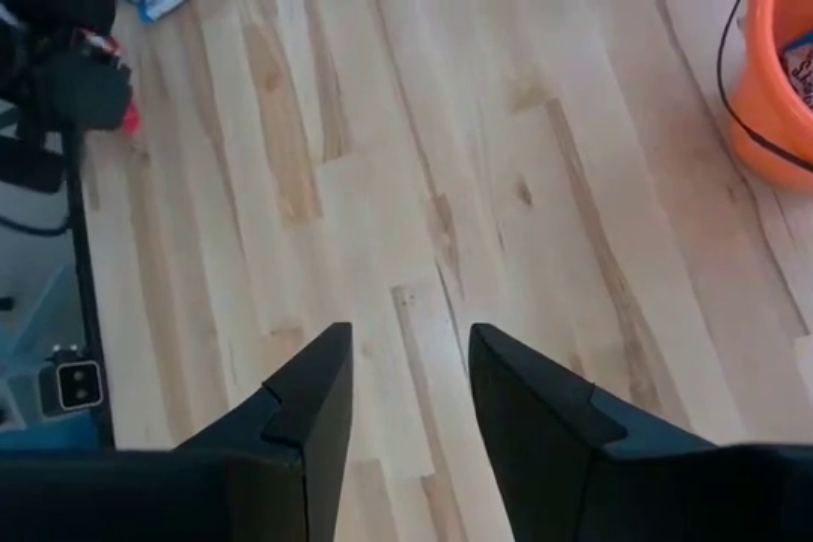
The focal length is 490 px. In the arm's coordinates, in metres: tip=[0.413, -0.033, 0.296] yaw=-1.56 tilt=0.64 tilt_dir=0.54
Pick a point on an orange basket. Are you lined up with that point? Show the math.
Orange basket: pixel (801, 106)
Where the gripper would land if lowered straight down: (525, 357)
Error right in the image ≈ 0.141 m
Error up in the image ≈ 0.115 m
Image right, in the arm's axes = (cos(yaw), sin(yaw)) = (cos(-1.56), sin(-1.56)) = (0.011, -1.000)
Image up, in the arm's axes = (-sin(yaw), cos(yaw)) = (1.000, 0.011)
Move = error right × image right + error up × image up = 0.141 × (0.011, -1.000) + 0.115 × (1.000, 0.011) = (0.117, -0.140) m
Goal = tip + move = (0.413, -0.033) + (0.117, -0.140) = (0.530, -0.173) m
Distance to move = √(0.117² + (-0.140)²) = 0.182 m
Lined up (within 0.02 m)? 0.182 ≥ 0.02, so no
